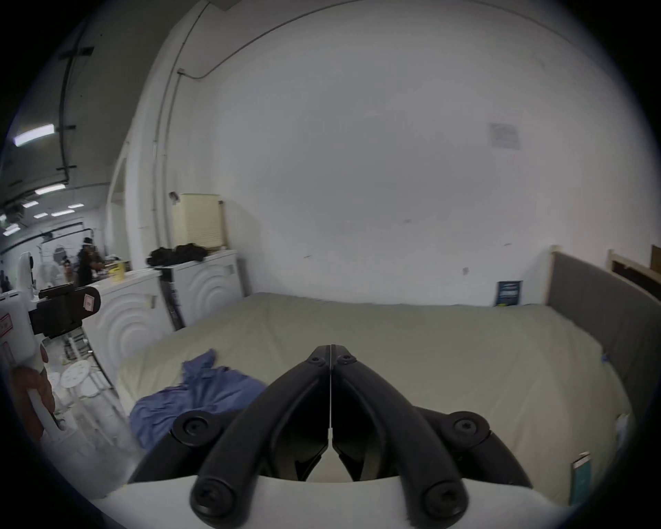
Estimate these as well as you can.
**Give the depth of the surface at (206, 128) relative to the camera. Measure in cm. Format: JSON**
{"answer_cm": 149.5}

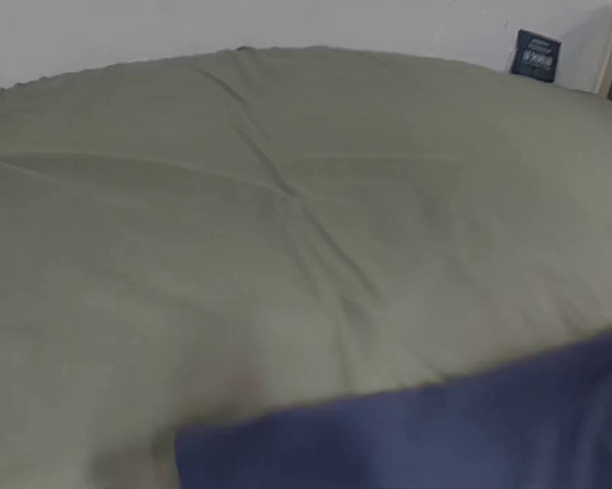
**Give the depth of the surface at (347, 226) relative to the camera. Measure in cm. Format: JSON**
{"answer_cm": 29.1}

